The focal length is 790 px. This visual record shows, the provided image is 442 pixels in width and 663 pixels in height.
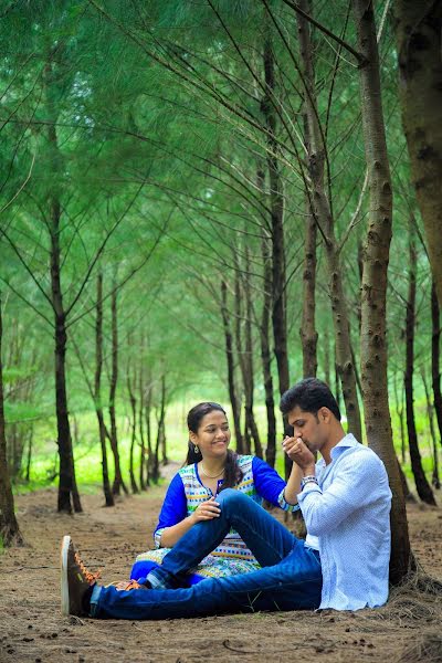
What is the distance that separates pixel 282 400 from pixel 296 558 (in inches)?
28.9

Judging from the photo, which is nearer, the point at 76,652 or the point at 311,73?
the point at 76,652

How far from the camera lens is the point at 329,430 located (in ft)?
11.5

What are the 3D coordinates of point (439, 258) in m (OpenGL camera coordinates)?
(0.71, 0.24, -2.57)

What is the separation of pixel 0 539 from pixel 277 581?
4127 millimetres

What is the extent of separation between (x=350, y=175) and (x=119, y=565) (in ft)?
13.4

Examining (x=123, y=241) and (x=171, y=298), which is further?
(x=171, y=298)

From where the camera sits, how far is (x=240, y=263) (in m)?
12.2

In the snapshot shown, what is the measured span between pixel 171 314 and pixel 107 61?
10.8m

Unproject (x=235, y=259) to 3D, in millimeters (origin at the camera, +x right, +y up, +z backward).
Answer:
(201, 976, -10609)

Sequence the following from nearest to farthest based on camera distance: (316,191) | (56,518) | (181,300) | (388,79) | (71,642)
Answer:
(71,642) → (316,191) → (388,79) → (56,518) → (181,300)

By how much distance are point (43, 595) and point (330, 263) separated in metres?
2.50

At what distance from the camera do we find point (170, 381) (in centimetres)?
2155

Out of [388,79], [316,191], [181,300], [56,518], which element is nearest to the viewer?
[316,191]

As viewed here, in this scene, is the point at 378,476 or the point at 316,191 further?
the point at 316,191

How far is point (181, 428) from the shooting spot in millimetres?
37938

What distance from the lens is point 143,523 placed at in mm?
10344

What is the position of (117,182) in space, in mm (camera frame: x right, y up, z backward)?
(-1118, 1608, -8516)

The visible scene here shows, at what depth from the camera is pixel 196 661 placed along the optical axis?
2713mm

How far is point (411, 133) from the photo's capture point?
8.59 ft

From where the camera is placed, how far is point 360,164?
23.4 ft

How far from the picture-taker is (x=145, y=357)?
56.4 ft

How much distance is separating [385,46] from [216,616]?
470 centimetres
